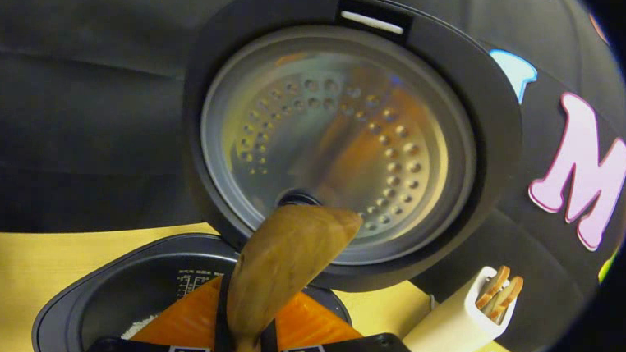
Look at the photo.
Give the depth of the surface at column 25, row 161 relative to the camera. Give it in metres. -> 0.433 m or so.
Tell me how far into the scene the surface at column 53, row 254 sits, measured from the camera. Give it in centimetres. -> Looks like 30.7 cm.
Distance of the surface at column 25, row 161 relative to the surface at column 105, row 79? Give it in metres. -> That's roughly 0.417 m.
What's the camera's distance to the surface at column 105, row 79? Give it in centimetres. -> 56.3 cm or so.
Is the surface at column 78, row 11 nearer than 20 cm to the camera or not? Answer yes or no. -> No
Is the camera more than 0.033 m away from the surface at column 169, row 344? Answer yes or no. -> Yes
